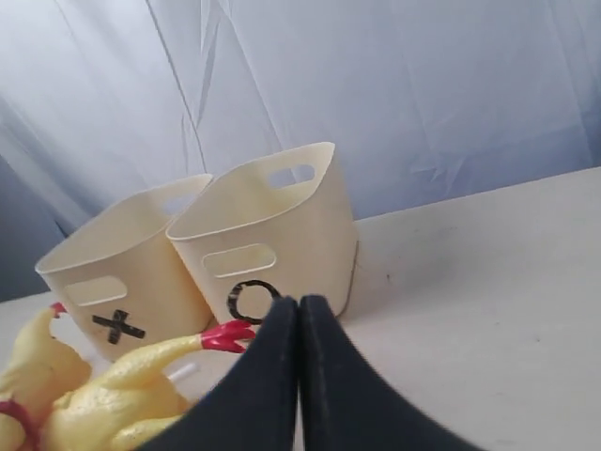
* **fingertips to the chicken at [130, 403]:** 137 mm left, 216 mm down and 204 mm forward
* **fingertips to the red feet at [222, 337]:** 60 mm left, 161 mm down and 216 mm forward
